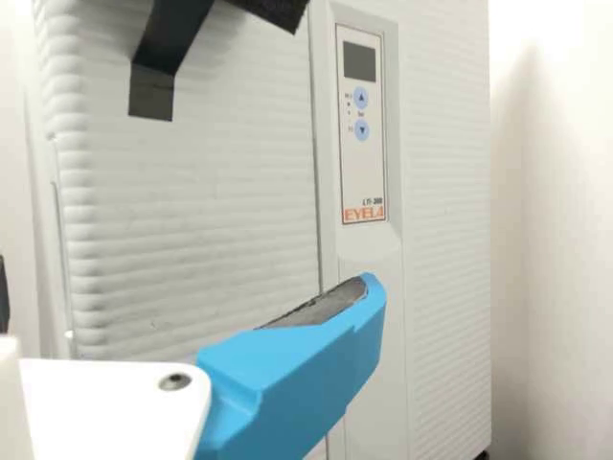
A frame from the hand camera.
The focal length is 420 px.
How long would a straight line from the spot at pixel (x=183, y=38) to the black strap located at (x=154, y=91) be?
17 mm
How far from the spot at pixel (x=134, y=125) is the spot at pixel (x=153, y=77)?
15 mm
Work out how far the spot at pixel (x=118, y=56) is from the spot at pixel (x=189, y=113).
22 mm
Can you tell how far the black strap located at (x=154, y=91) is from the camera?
116 mm
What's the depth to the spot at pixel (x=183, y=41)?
109 mm
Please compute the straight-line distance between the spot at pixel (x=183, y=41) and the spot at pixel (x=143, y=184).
39 mm
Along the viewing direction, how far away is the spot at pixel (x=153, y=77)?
116 mm
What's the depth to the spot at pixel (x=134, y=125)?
114 mm
